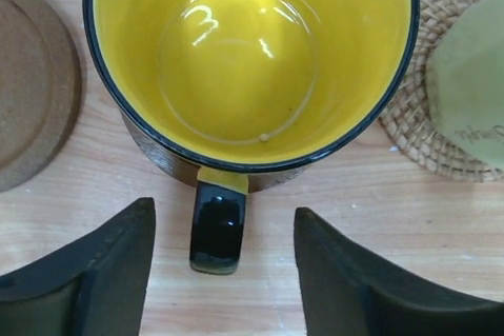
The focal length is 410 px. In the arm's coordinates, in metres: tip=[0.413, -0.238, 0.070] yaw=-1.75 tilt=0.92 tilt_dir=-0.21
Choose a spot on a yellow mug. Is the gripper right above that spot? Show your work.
Yellow mug: pixel (250, 44)
Going straight down, the gripper lands at: (223, 214)
Offset right in the image ≈ 0.011 m
Offset up in the image ≈ 0.072 m
Image right, in the arm's axes = (cos(yaw), sin(yaw)) = (cos(-1.75), sin(-1.75)) = (-0.178, -0.984)
Image up, in the arm's axes = (-sin(yaw), cos(yaw)) = (0.984, -0.178)
Move = offset right × image right + offset up × image up = 0.011 × (-0.178, -0.984) + 0.072 × (0.984, -0.178) = (0.069, -0.024) m
Target = tip + move = (0.413, -0.238) + (0.069, -0.024) = (0.482, -0.262) m
Length of the move = √(0.069² + (-0.024)²) = 0.073 m
Lined up (within 0.02 m)? 0.073 ≥ 0.02, so no
